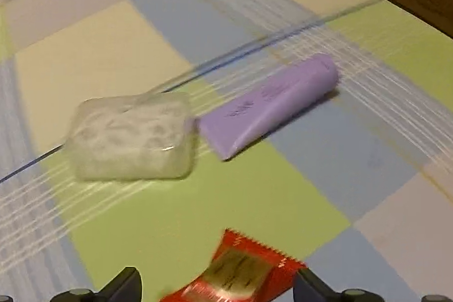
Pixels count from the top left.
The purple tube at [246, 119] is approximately 3.3 centimetres in width.
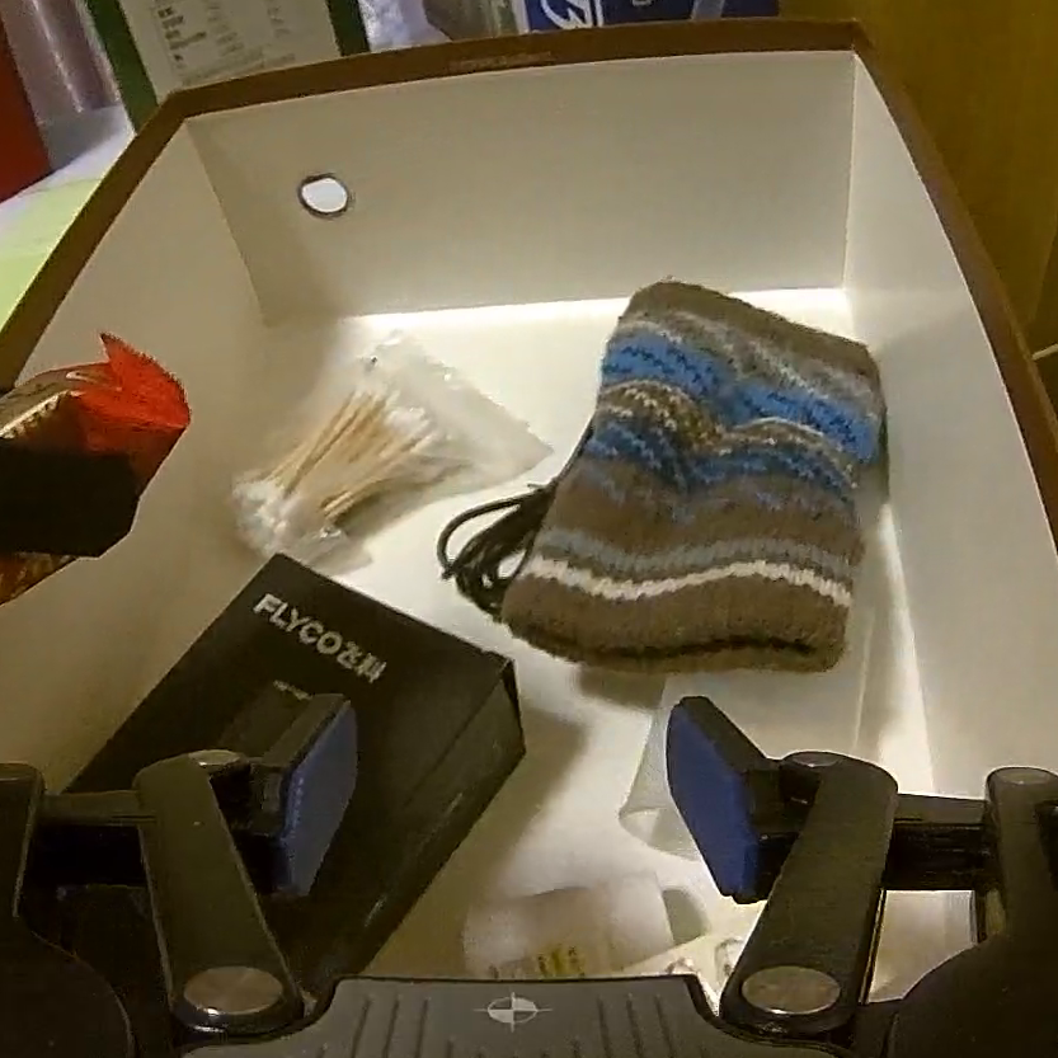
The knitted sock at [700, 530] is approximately 8.1 centimetres in width.
